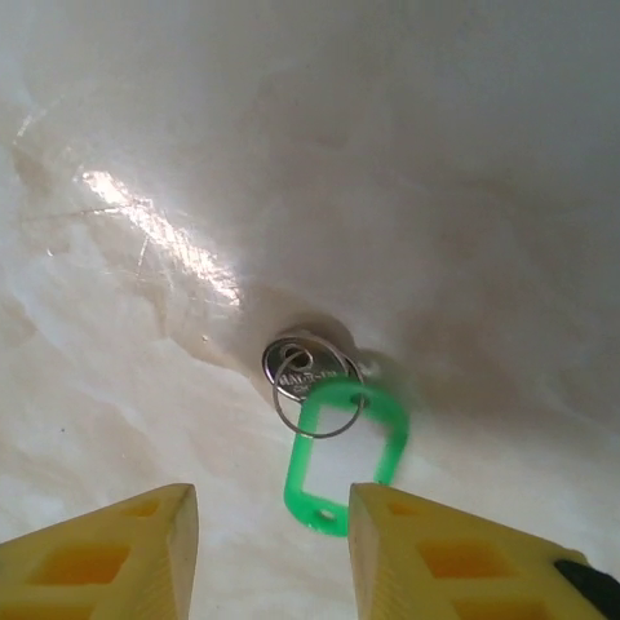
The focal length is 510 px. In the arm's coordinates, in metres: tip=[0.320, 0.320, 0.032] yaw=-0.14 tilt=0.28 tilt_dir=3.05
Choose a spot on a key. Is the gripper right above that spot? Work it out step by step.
Key: at (346, 455)
Where the gripper would land: (300, 430)
Offset right in the image ≈ 0.011 m
Offset up in the image ≈ -0.005 m
Image right, in the arm's axes = (cos(yaw), sin(yaw)) = (cos(-0.14), sin(-0.14)) = (0.990, -0.140)
Image up, in the arm's axes = (-sin(yaw), cos(yaw)) = (0.140, 0.990)
Move = offset right × image right + offset up × image up = 0.011 × (0.990, -0.140) + (-0.005) × (0.140, 0.990) = (0.010, -0.006) m
Target = tip + move = (0.320, 0.320) + (0.010, -0.006) = (0.330, 0.314) m
Length of the move = √(0.010² + (-0.006)²) = 0.012 m
Lined up (within 0.02 m)? 0.012 < 0.02, so yes
